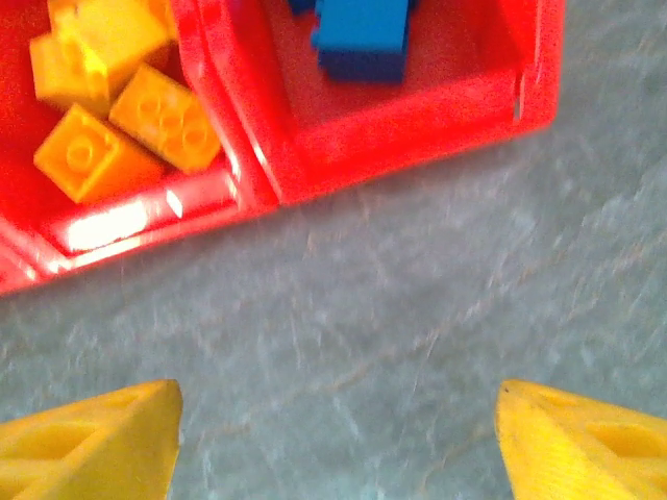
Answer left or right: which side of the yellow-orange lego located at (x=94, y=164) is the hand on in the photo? right
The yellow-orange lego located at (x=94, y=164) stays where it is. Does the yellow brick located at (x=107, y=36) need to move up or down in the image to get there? down
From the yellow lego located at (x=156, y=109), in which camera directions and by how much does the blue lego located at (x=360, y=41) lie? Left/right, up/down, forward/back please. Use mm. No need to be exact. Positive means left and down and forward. -100, -22, -24
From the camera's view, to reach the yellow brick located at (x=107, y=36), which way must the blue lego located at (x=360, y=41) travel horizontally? left
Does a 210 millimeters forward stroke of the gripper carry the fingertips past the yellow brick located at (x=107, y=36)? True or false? true
